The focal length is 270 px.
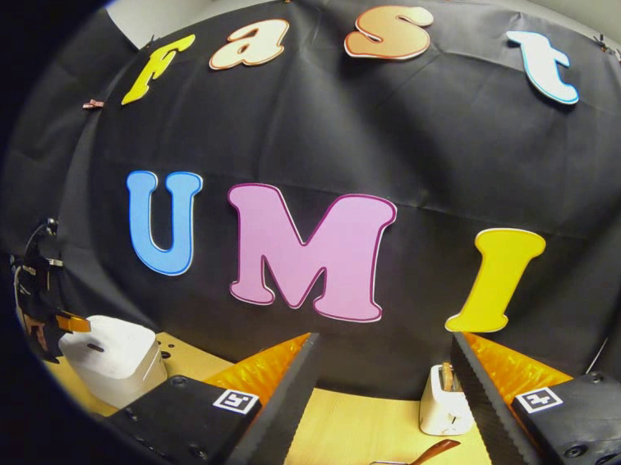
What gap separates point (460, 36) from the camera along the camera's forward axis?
37.2cm

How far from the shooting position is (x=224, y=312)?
668mm

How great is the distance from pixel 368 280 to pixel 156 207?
596mm

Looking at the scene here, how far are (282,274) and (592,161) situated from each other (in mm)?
799

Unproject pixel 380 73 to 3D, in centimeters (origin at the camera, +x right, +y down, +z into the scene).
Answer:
(12.6, -38.8, 45.2)

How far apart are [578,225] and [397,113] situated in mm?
507

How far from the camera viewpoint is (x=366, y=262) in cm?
53.4

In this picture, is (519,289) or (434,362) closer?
(519,289)

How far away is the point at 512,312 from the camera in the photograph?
1.485 feet

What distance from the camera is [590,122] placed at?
0.291m

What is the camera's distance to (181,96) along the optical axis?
0.508 m

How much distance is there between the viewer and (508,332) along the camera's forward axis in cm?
46.2

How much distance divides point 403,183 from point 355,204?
0.108 meters

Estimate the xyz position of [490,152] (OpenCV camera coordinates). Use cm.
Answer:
(35.0, -18.5, 40.8)

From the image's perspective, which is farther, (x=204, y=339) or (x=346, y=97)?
(x=204, y=339)

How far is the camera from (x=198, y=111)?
525 mm

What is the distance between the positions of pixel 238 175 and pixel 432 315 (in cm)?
56.6

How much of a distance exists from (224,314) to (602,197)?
1.033 m

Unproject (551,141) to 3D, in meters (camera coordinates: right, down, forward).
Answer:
(0.498, -0.227, 0.350)

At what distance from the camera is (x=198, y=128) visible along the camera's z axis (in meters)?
0.533

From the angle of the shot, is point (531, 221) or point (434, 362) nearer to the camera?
point (531, 221)
